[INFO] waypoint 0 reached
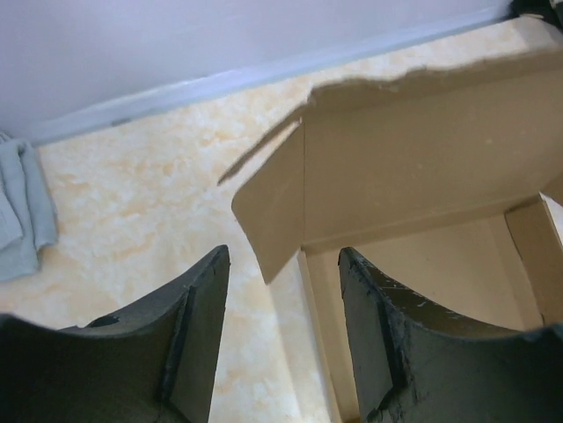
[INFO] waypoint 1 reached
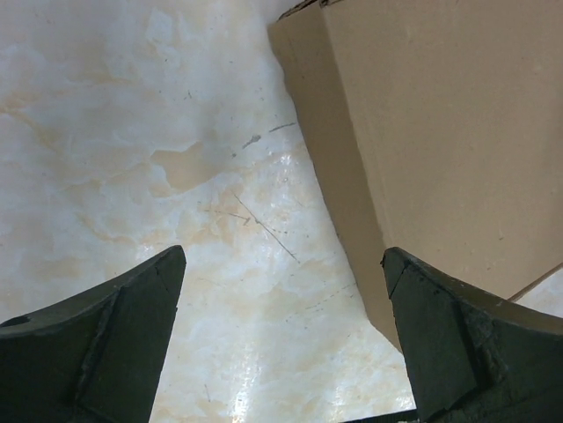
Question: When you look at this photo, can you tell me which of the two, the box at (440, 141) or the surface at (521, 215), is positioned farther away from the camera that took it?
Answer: surface at (521, 215)

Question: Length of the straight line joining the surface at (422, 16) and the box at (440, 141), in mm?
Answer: 65

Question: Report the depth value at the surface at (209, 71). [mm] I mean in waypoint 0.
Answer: 495

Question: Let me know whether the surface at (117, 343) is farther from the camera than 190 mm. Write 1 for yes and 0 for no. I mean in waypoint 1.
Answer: 0

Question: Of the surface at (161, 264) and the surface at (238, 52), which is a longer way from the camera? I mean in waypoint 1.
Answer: surface at (238, 52)

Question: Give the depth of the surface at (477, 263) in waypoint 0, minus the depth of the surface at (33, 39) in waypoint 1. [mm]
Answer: 230

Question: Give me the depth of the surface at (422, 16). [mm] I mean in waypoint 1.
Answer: 169

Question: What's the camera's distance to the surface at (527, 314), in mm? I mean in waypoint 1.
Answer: 80

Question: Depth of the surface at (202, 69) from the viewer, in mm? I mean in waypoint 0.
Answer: 488

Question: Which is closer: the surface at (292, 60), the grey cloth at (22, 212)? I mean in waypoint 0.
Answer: grey cloth at (22, 212)

